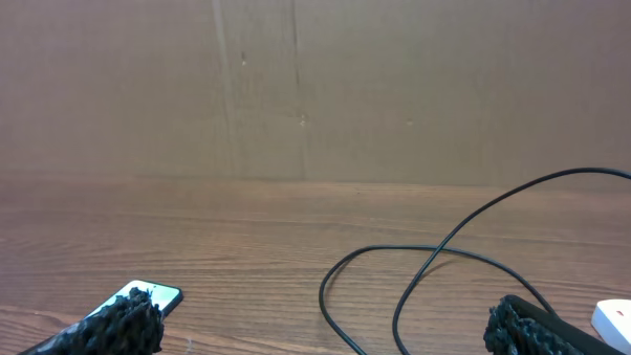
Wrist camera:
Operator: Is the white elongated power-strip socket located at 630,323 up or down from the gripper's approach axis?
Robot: down
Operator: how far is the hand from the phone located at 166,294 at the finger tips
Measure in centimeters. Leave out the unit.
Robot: 34.0
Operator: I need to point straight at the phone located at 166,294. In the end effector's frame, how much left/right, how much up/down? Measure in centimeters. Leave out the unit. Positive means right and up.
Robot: [-18.3, -19.0]
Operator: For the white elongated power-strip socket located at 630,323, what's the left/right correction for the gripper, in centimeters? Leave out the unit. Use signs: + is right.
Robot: 25.3
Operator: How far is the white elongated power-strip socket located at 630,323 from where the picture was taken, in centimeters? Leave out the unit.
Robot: 28.7
